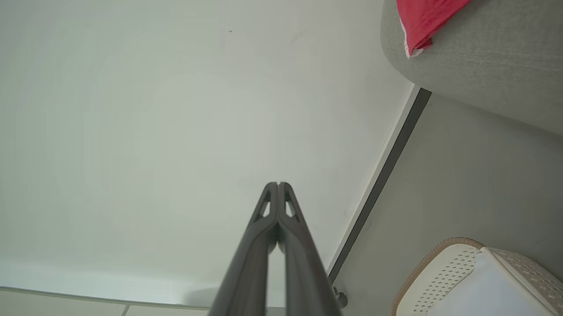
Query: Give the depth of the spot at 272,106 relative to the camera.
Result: Maybe 61.2 centimetres.
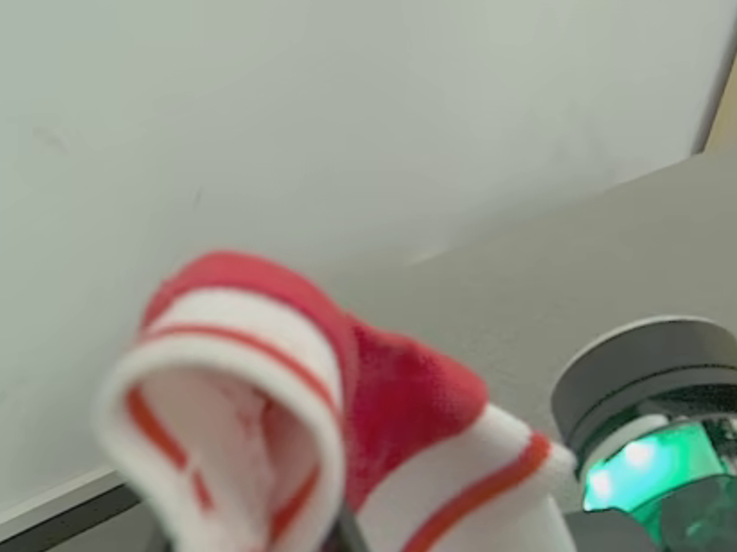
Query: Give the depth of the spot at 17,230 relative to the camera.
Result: Maybe 70.0 centimetres.
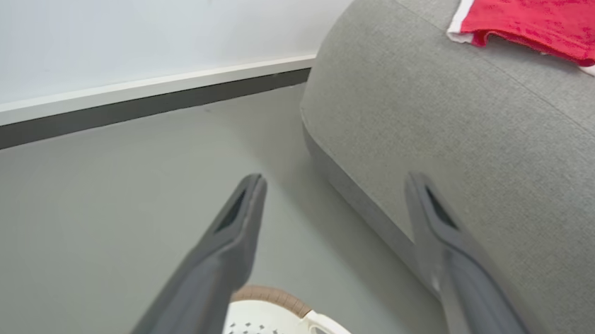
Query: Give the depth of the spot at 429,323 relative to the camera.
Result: Maybe 46.6 centimetres.
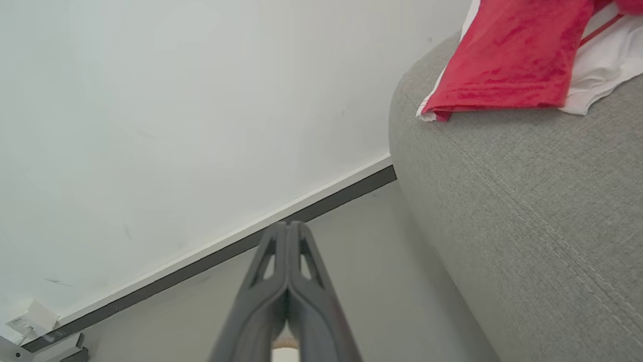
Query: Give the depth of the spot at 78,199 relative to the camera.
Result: Maybe 71.1 centimetres.
